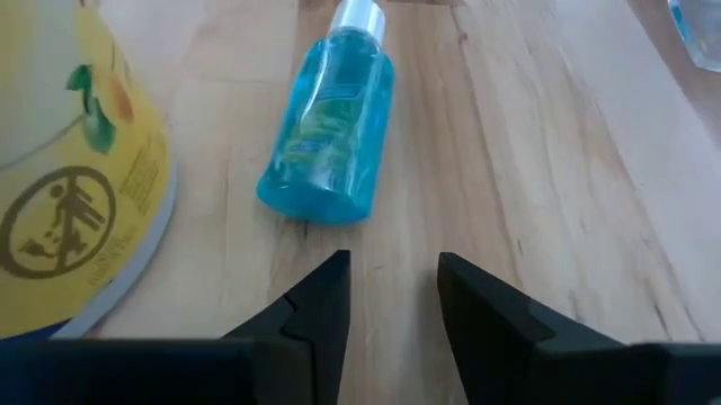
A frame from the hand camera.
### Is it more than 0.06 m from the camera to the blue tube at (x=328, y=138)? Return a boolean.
True

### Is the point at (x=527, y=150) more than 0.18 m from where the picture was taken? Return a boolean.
False

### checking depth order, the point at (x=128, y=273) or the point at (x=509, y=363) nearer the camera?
The point at (x=509, y=363).

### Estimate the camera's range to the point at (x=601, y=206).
Approximately 0.132 m.

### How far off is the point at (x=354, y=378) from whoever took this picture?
Approximately 0.099 m.

